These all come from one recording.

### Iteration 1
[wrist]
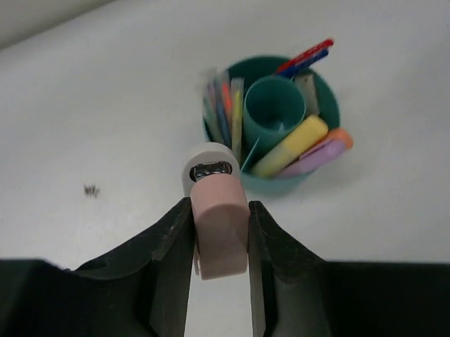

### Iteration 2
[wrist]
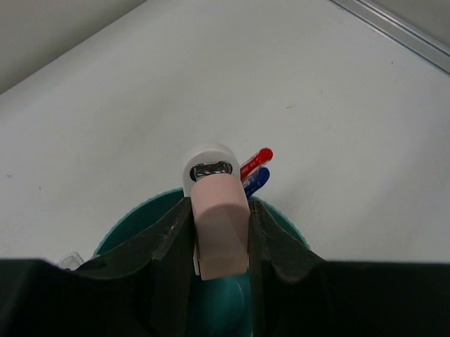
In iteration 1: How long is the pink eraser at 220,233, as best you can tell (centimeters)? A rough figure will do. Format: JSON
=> {"answer_cm": 6}
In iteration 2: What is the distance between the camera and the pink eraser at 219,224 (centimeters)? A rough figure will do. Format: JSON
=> {"answer_cm": 12}
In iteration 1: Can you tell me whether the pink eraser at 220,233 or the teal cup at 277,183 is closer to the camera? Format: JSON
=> {"answer": "pink eraser"}
